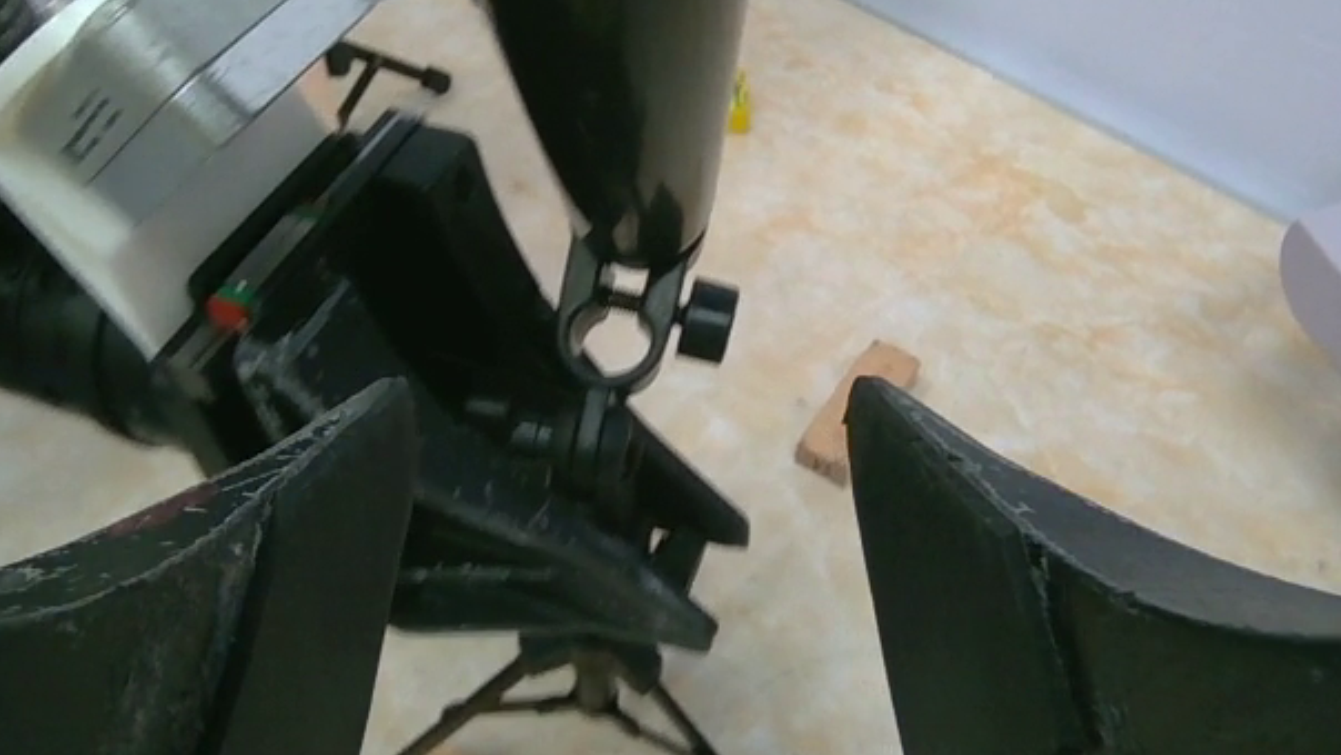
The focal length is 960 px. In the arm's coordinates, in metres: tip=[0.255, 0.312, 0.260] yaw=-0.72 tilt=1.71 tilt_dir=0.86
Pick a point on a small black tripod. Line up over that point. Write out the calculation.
Small black tripod: pixel (596, 696)
Spot straight below the gripper: (632, 401)
Offset right in the picture: about -0.012 m
Offset up in the picture: about 0.058 m, ignoring height (the point only appears below the landing spot because of the viewpoint)
Picture right, in the arm's axes = (cos(yaw), sin(yaw)) = (cos(-0.72), sin(-0.72)) = (0.752, -0.659)
Picture up, in the arm's axes = (-sin(yaw), cos(yaw)) = (0.659, 0.752)
Move = offset right * picture right + offset up * picture up = -0.012 * (0.752, -0.659) + 0.058 * (0.659, 0.752) = (0.029, 0.052) m
Goal = tip + move = (0.255, 0.312) + (0.029, 0.052) = (0.284, 0.364) m
Distance to move = sqrt(0.029^2 + 0.052^2) = 0.060 m
Lined up already (within 0.02 m)? 0.060 >= 0.02, so no
